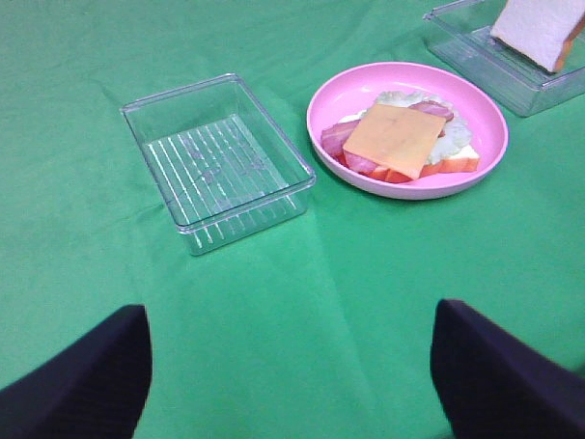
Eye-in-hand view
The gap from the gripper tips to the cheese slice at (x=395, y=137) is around 40 cm.
